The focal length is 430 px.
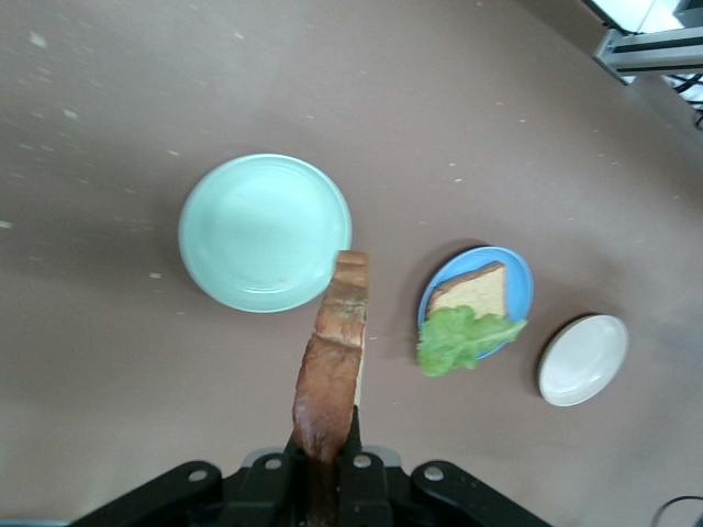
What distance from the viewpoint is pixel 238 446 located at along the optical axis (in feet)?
2.08

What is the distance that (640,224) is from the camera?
0.74 meters

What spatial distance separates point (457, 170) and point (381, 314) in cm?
23.2

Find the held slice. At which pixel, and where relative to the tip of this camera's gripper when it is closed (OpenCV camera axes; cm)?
(335, 351), offset (0.4, -3.5, -2.8)

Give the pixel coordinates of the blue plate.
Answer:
(519, 289)

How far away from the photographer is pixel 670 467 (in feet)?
3.65

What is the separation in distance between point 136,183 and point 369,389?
44.2 cm

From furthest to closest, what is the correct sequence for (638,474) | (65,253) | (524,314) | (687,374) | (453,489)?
(638,474), (687,374), (524,314), (65,253), (453,489)

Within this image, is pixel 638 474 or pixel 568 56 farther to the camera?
pixel 638 474

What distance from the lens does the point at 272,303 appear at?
1.817 feet

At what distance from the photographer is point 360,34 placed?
18.85 inches

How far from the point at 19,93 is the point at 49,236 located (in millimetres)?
142

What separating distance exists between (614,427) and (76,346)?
1057mm

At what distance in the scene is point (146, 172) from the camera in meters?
0.46

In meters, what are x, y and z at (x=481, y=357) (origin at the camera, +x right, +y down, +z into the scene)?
(0.208, 0.147, 0.699)

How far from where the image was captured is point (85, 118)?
42.4 centimetres

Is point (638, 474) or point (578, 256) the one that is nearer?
point (578, 256)

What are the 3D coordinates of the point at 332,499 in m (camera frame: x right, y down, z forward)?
(-0.007, 0.066, 0.121)

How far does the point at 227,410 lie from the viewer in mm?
605
